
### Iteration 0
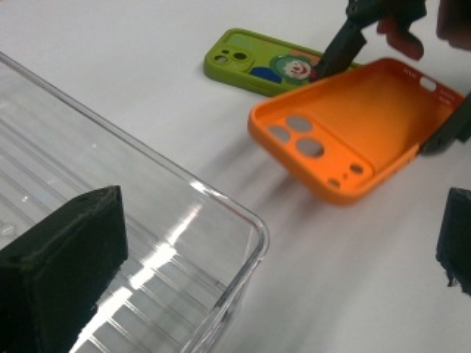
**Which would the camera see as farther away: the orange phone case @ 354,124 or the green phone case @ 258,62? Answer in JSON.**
{"result": "green phone case"}

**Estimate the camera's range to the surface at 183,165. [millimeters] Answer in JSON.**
{"result_mm": 218}


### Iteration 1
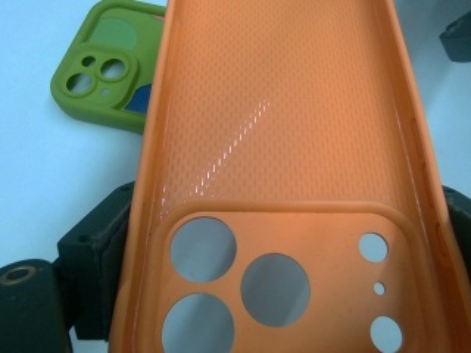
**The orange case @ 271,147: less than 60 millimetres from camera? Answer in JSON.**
{"result": false}


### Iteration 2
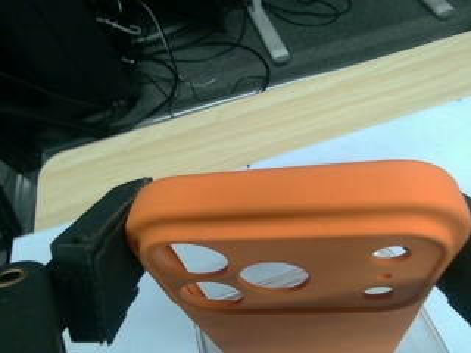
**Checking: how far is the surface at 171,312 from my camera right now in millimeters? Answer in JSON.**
{"result_mm": 225}

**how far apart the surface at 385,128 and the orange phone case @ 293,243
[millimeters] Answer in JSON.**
{"result_mm": 251}

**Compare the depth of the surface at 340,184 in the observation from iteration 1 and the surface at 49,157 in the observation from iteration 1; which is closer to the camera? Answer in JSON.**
{"result": "surface at 340,184 in the observation from iteration 1"}


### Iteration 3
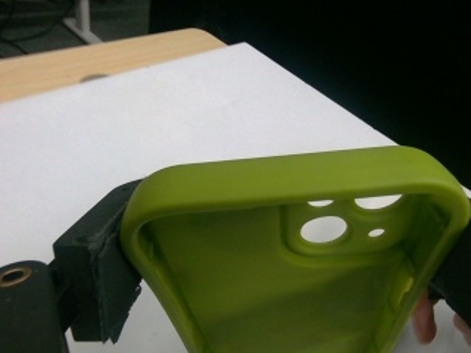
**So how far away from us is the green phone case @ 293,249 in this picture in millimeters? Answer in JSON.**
{"result_mm": 85}

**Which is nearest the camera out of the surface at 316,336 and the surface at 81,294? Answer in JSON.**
{"result": "surface at 81,294"}

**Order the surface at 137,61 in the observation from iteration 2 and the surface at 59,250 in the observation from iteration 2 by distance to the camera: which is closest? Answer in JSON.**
{"result": "surface at 59,250 in the observation from iteration 2"}

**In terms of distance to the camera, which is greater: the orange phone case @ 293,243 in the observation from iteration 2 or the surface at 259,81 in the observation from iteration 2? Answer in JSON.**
{"result": "surface at 259,81 in the observation from iteration 2"}

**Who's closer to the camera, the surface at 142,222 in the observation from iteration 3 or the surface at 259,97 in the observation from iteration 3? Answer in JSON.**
{"result": "surface at 142,222 in the observation from iteration 3"}

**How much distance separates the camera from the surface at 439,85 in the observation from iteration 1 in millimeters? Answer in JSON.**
{"result_mm": 176}

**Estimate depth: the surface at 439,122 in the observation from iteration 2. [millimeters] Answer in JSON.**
{"result_mm": 269}

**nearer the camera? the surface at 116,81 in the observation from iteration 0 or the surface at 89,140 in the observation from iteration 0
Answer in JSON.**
{"result": "surface at 89,140 in the observation from iteration 0"}

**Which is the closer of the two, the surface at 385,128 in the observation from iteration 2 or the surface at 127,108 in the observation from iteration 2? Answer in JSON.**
{"result": "surface at 385,128 in the observation from iteration 2"}

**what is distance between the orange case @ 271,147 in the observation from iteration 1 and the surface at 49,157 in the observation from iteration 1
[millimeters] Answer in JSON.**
{"result_mm": 133}

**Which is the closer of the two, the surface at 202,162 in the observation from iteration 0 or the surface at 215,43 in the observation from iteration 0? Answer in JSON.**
{"result": "surface at 202,162 in the observation from iteration 0"}

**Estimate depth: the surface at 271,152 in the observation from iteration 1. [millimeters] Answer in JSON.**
{"result_mm": 81}

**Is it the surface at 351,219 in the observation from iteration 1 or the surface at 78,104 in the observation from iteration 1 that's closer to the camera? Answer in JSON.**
{"result": "surface at 351,219 in the observation from iteration 1"}

